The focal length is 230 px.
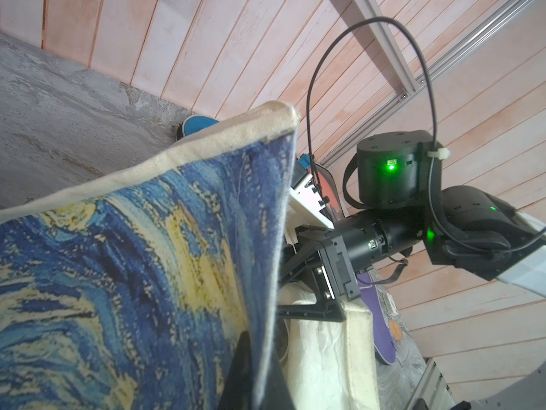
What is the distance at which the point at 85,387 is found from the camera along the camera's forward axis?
0.145 meters

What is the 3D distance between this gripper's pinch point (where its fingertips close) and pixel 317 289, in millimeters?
108

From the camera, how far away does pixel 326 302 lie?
0.620 ft

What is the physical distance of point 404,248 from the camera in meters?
0.246

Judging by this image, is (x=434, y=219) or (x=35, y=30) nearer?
(x=434, y=219)

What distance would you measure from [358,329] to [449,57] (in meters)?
0.857

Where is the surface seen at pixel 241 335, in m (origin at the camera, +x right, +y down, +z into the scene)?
(-0.012, 0.046, 0.086)

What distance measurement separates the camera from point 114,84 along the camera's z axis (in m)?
0.402

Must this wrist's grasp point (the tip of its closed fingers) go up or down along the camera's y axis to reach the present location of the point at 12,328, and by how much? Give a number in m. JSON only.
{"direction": "down", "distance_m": 0.029}

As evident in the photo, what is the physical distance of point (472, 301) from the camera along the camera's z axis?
68.4 centimetres

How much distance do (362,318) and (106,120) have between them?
0.441 metres

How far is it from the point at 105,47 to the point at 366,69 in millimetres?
648

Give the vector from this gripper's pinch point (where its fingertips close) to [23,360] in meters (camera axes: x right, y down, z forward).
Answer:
(-0.164, 0.047, 0.047)

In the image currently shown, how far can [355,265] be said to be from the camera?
0.231m

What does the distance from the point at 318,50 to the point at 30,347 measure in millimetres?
680

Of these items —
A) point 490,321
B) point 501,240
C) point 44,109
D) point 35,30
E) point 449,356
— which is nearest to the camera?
point 501,240

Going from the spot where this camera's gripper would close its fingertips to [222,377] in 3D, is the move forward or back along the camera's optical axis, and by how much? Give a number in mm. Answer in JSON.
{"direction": "forward", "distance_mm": 20}

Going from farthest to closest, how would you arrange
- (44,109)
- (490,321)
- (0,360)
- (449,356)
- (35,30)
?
(449,356), (490,321), (35,30), (44,109), (0,360)

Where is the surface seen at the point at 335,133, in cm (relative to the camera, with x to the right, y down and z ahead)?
(22.5, -24.7, 87.7)

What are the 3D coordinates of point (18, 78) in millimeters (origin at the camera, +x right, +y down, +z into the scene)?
(-349, -163, 289)

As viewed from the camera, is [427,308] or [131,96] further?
[427,308]

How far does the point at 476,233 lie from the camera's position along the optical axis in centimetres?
22.8

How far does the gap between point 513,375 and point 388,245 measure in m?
0.727

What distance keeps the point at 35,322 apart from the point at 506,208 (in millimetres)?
423

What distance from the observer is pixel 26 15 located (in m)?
0.320

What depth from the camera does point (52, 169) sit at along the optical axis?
26.2 centimetres

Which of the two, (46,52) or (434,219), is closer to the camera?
(434,219)
